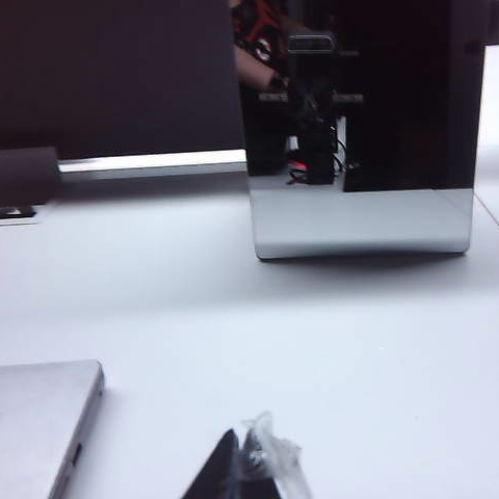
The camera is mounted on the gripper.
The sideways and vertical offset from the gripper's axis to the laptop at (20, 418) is 15.3 cm to the left and 15.4 cm down.
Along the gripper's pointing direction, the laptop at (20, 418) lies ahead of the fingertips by 12.4 cm.
